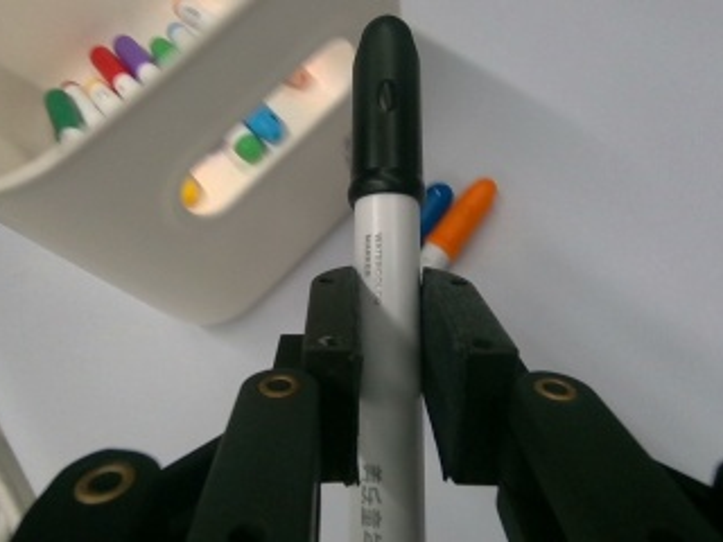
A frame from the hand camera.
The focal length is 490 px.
Prompt: In this photo, does the black-capped marker at (389, 226) lie less than 5 centimetres from the point the shot was taken from?
1) Yes 2) No
Response: 2

Prompt: In this photo, does the spot at (387, 211) lie less than 14 centimetres from the point the shot was taken from?
1) Yes 2) No
Response: 1

Prompt: In this photo, does the spot at (692, 455) lie less than 14 centimetres from the point the shot was taken from?
1) No 2) Yes
Response: 1

Prompt: In this photo, does the spot at (669, 129) lie less than 40 centimetres from the point the shot was taken from?
1) No 2) Yes
Response: 2

Prompt: In this photo, does the spot at (656, 197) lie less than 30 centimetres from the point the shot was taken from?
1) No 2) Yes
Response: 2

Prompt: In this photo, does the spot at (75, 355) lie less than 60 centimetres from the point the shot was taken from?
1) Yes 2) No
Response: 1

Prompt: Is the spot at (486, 464) located more distant from the camera compared to the spot at (263, 263)?
1) No 2) Yes
Response: 1

Prompt: The spot at (387, 211) is how far from the black-capped marker at (389, 226)? Measure in centimeters.
Response: 0.4 centimetres

